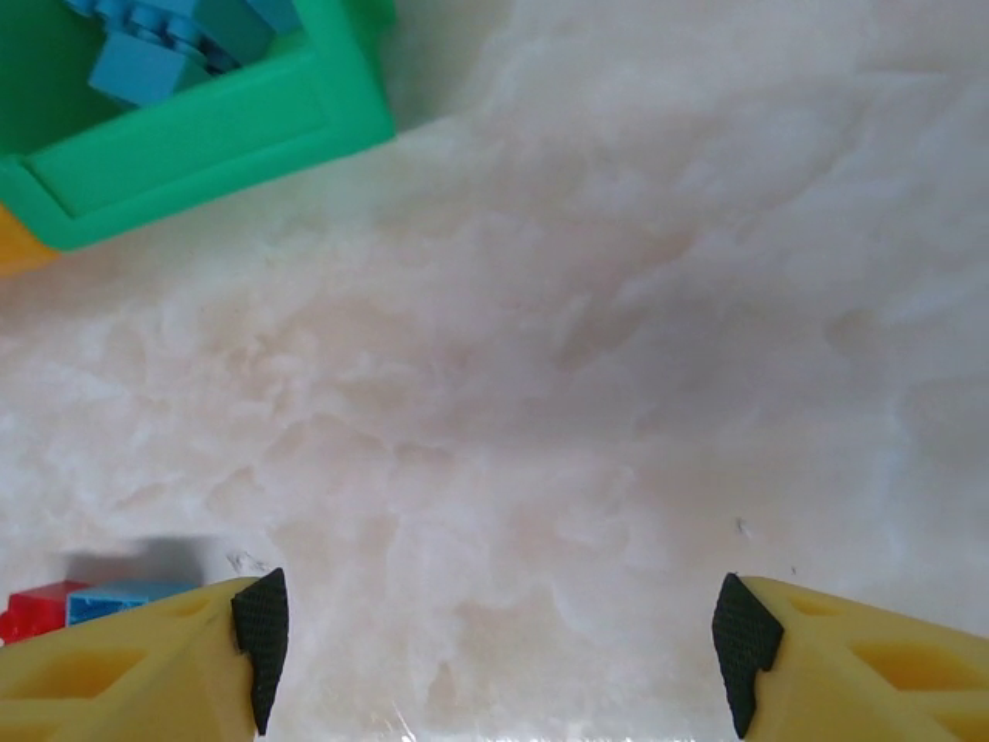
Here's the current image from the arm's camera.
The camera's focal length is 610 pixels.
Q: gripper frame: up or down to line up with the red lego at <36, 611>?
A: down
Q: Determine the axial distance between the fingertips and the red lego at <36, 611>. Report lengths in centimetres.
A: 7.4cm
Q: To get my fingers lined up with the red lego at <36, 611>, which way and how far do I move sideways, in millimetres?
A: 148mm left
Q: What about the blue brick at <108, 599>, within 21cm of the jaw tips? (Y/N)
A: Y
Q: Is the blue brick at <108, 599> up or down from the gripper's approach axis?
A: down
